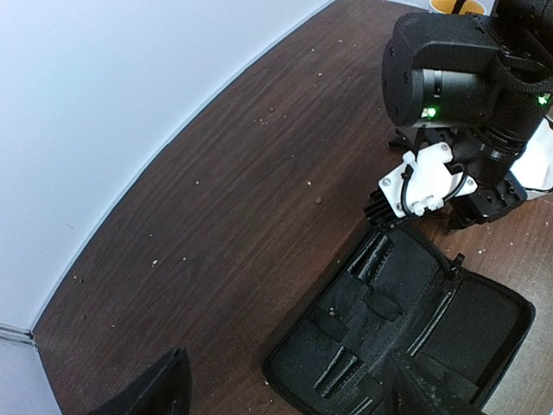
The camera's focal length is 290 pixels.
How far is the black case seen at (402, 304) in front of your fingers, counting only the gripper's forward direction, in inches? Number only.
6

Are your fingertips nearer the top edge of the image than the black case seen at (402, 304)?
no

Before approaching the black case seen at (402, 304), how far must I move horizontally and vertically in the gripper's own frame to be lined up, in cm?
right 12, then down 11

